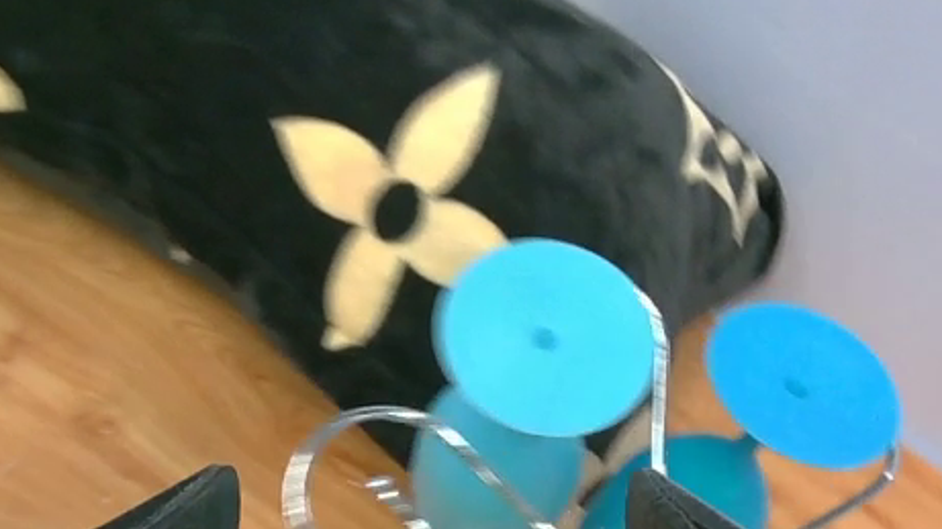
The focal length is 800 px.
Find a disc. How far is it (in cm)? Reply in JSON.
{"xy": [544, 327], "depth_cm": 27.7}
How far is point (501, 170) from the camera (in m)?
0.453
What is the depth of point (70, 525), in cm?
52.2
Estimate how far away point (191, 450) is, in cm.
56.8
